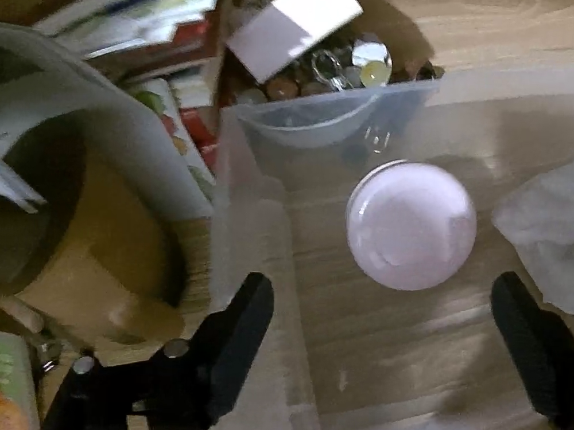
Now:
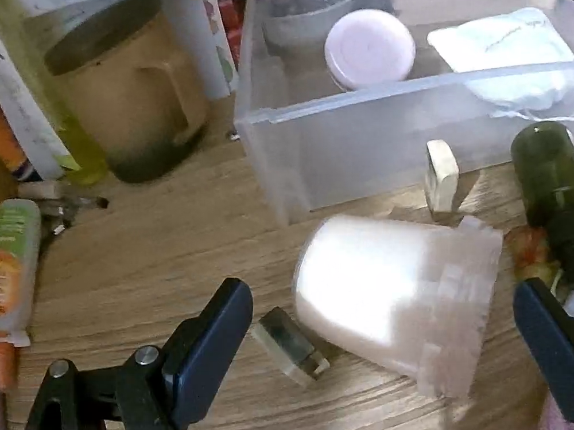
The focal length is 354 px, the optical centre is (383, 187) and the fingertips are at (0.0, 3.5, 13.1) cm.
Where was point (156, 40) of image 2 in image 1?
[90, 244]
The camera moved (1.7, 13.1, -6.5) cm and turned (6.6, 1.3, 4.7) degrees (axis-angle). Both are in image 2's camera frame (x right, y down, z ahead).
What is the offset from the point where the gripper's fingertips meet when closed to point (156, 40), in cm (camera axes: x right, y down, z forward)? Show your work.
Match in image 1: (90, 244)
Lens distortion: too large to triangulate
Depth ≈ 16.3 cm
Right of the camera ≈ -13.3 cm
Down from the camera ≈ -8.6 cm
Offset = (right, down, depth) - fingertips = (-13.3, -8.6, 16.3) - (0.0, 3.5, 13.1) = (-13.3, -12.1, 3.2) cm
Would closing now pinch that exact spot? no
